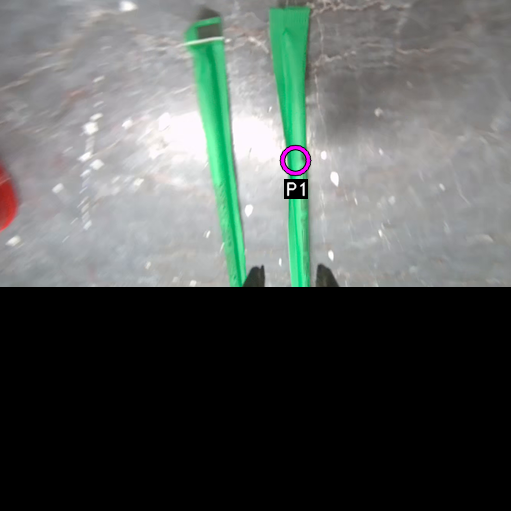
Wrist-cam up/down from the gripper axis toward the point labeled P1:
Up.
